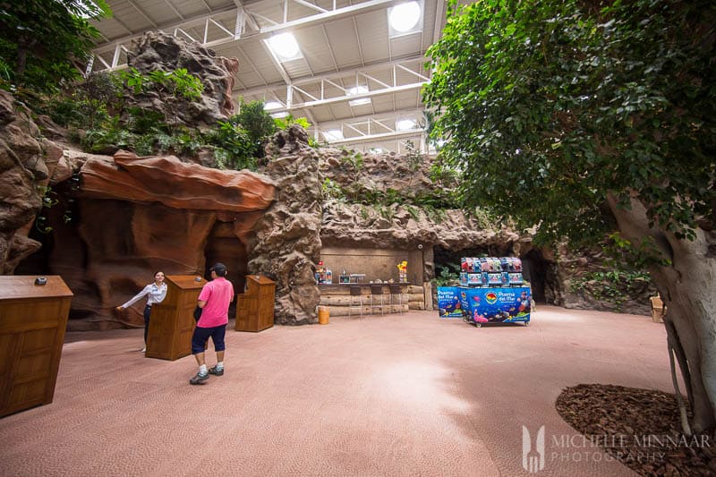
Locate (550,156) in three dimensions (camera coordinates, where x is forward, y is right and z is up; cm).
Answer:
(287, 217, 93)

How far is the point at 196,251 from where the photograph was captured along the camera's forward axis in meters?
7.94

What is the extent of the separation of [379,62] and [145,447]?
18.0 metres

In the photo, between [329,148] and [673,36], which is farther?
[329,148]

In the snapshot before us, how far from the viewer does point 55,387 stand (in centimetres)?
333

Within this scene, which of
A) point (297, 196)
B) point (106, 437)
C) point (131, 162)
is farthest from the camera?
point (297, 196)

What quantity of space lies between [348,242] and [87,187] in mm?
7607

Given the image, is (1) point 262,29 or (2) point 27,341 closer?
(2) point 27,341

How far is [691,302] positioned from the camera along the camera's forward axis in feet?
7.84

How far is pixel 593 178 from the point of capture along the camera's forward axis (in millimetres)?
2336

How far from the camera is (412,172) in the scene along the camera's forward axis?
13.5 meters

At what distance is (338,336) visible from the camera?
630 cm

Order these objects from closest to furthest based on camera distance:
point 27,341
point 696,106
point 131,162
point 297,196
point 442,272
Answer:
1. point 696,106
2. point 27,341
3. point 131,162
4. point 297,196
5. point 442,272

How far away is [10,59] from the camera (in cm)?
581

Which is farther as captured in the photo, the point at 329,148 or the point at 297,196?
the point at 329,148

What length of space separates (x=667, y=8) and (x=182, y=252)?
9967 mm

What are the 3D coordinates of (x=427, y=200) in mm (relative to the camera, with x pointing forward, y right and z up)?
(12328, 3358, 1863)

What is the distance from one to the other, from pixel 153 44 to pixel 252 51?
607 cm

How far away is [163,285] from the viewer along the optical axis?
16.4 ft

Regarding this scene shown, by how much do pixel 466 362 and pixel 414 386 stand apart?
1.50m

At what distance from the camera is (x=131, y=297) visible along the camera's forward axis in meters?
7.41

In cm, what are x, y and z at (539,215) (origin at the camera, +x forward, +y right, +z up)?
(355, 253, 32)

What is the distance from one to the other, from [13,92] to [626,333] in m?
13.9
